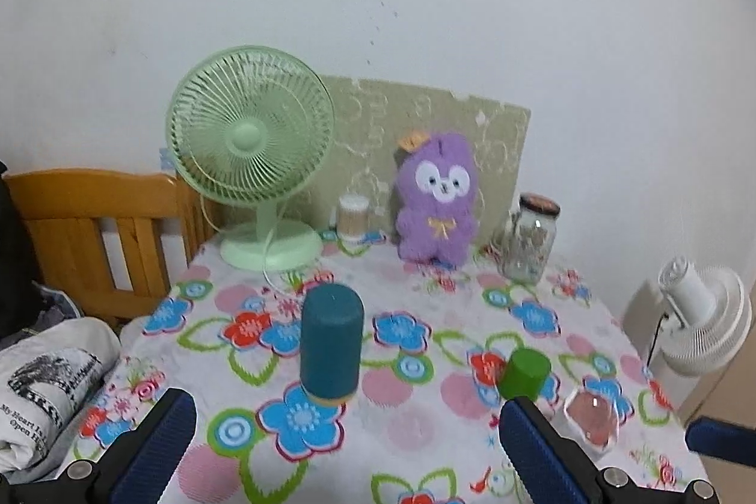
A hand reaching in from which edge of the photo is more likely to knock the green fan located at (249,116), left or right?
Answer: left
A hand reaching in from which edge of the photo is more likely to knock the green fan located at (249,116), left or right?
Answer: left
